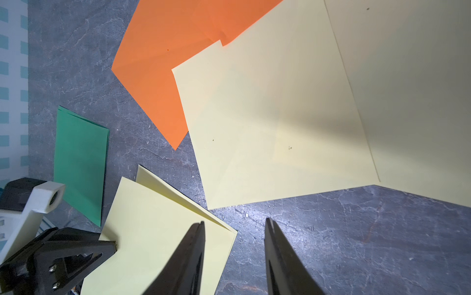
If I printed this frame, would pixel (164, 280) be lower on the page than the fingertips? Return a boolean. true
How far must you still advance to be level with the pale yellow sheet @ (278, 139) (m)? 0.10m
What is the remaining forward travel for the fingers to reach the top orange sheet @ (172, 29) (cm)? 21cm
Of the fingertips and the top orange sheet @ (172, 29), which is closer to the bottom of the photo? the fingertips
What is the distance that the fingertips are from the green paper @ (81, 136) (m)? 0.40m
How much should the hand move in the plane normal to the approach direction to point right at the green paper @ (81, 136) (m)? left by 0.32m / down by 0.05m
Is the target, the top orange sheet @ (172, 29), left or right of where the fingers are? left
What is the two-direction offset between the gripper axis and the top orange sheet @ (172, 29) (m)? left by 0.09m / up by 0.12m
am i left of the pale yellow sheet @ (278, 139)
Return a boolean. true
